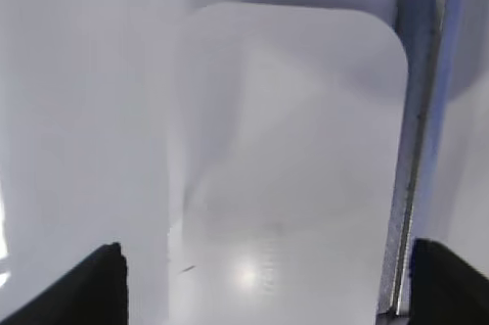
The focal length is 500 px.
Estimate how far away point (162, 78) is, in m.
0.165
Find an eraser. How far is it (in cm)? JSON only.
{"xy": [282, 209], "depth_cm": 13.7}
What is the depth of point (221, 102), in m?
0.131
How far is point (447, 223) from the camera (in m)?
0.181
